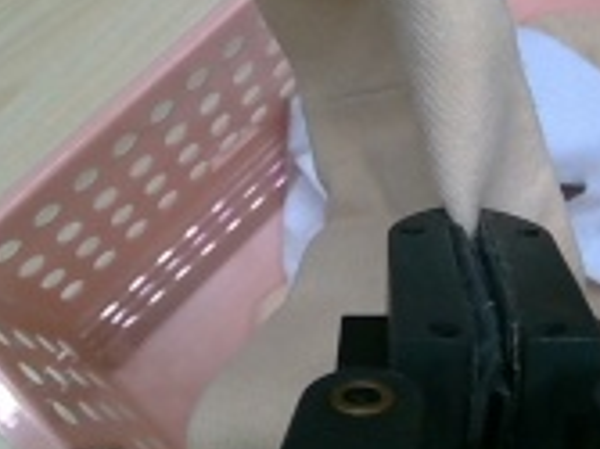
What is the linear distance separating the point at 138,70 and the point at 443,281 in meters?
0.261

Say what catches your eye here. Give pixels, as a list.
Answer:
- beige sock (400, 77)

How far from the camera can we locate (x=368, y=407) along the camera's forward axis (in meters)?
0.070

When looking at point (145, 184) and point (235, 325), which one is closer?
point (145, 184)

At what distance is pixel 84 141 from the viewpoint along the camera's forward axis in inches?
9.02

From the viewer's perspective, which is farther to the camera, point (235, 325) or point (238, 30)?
point (235, 325)

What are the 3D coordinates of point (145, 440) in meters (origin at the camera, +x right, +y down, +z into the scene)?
(-0.048, 0.069, 0.257)

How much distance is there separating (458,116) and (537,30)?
197mm

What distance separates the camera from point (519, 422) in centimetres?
7.9

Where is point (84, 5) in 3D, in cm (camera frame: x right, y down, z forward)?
(-8.8, -9.1, 33.9)

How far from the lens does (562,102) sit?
0.279m

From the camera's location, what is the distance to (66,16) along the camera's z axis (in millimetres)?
338

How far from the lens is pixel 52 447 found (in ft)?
0.670

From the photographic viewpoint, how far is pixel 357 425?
0.223ft

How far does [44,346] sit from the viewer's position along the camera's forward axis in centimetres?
25.6

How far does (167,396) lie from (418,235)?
7.89 inches

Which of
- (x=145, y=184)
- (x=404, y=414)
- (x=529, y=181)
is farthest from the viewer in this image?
(x=145, y=184)

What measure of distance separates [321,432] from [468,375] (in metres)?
0.020
